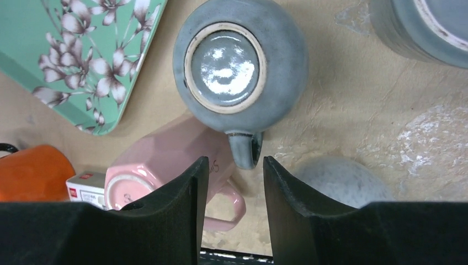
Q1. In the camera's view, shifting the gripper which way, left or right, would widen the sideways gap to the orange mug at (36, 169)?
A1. right

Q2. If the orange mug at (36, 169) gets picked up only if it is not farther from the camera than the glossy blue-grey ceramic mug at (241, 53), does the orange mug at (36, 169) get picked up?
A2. no

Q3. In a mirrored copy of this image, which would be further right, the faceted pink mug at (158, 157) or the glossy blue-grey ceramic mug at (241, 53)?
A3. the faceted pink mug

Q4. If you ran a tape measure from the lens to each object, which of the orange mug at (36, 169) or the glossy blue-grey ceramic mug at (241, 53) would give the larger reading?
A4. the orange mug

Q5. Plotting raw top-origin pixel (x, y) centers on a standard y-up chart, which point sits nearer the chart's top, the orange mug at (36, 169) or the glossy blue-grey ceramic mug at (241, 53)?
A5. the orange mug

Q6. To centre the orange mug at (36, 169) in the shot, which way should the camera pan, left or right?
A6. left

